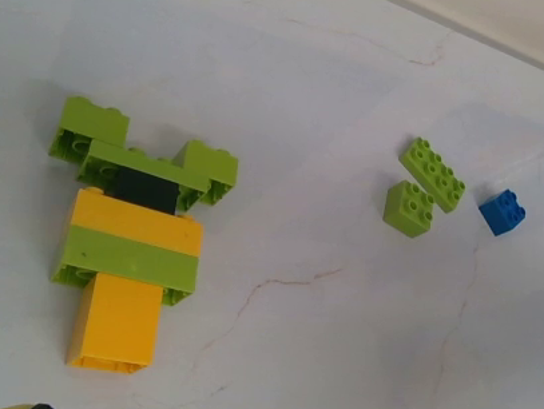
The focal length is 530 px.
The z-distance from the camera to the partly built carrot at (131, 258) is 24.9 cm.
The camera sees the black brick at (143, 194) at a depth of 26.9 cm.
The blue brick at (501, 210) and the orange brick at (116, 322) differ in depth, and the closer of them is the orange brick.
Relative to the camera, the point at (146, 321) sits at a depth of 24.3 cm.
The point at (341, 269) lies at roughly 35.5 cm from the camera.
The distance of the blue brick at (501, 210) from the black brick at (143, 194) is about 32.5 cm.
From the lens, the point at (32, 112) is about 29.0 cm away.
The 3D distance between the partly built carrot at (131, 258) and the point at (146, 321) comes to 3.0 cm.
